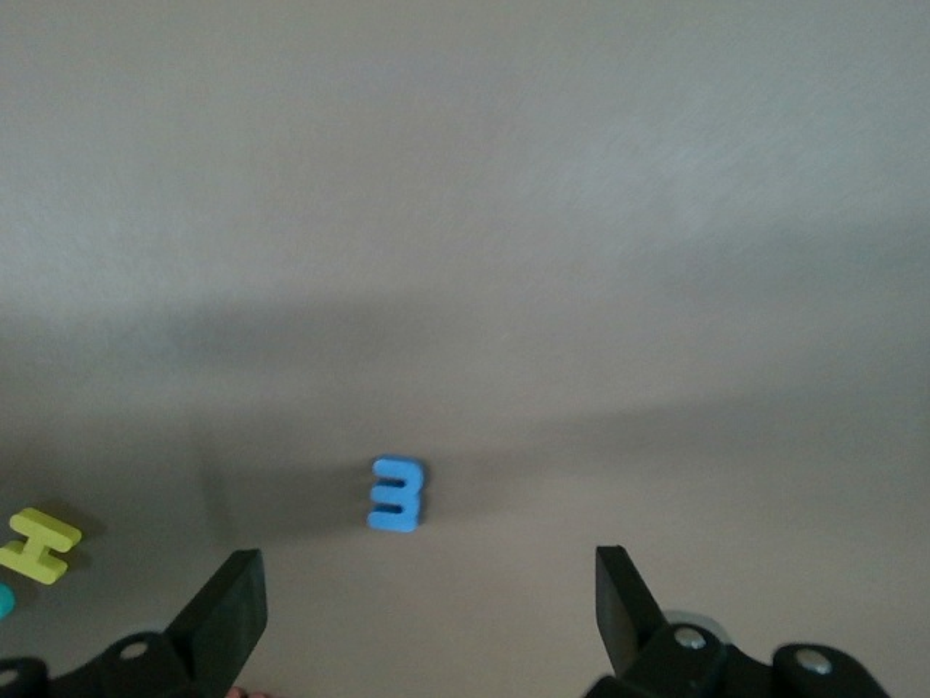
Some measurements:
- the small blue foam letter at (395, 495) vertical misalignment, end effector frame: 2.2cm down
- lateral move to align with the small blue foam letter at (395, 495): 2.3cm left
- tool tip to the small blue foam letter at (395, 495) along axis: 10.6cm
